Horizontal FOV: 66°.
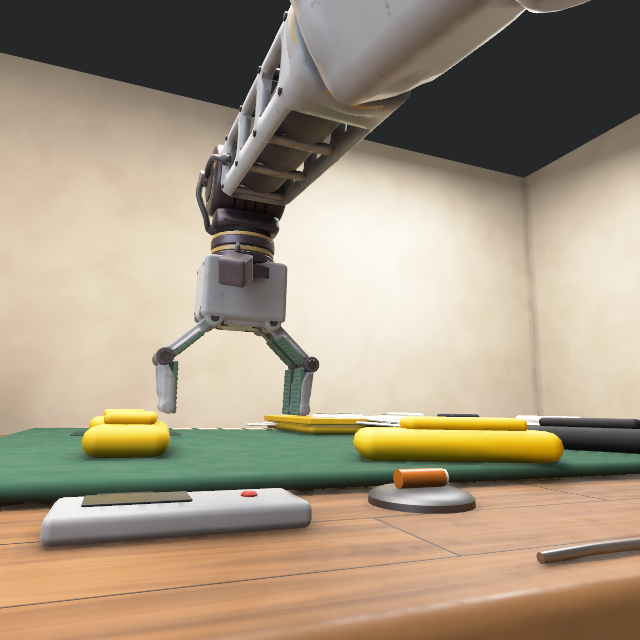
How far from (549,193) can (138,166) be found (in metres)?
2.901

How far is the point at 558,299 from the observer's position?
11.697 feet

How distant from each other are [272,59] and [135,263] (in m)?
2.627

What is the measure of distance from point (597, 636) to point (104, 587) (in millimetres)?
299

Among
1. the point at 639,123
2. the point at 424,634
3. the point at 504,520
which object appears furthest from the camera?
the point at 639,123

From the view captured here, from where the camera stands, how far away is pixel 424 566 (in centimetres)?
34.5

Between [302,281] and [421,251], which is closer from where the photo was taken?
[302,281]

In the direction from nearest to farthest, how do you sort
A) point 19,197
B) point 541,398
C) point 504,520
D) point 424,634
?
point 424,634, point 504,520, point 19,197, point 541,398

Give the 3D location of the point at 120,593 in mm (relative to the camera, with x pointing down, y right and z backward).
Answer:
(158, -115, -286)

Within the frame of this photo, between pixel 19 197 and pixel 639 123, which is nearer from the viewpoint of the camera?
pixel 19 197

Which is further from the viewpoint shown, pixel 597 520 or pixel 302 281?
pixel 302 281

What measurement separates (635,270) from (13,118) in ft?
12.025

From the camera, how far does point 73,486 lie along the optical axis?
1.749 feet

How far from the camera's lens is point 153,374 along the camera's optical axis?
2.691 m

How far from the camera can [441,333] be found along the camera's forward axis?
11.288 ft

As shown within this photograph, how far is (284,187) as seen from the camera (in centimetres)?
46.8

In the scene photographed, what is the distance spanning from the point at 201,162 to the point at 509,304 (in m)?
2.401

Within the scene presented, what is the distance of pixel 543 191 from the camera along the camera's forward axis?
3.779m

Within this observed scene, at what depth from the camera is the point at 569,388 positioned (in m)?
3.417

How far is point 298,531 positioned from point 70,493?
0.265m

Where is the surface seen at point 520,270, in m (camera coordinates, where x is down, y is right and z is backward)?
(-0.380, 1.539, -3.808)

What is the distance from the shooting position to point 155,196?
2848mm

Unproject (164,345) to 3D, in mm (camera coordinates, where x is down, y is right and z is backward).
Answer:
(141, -858, -2736)
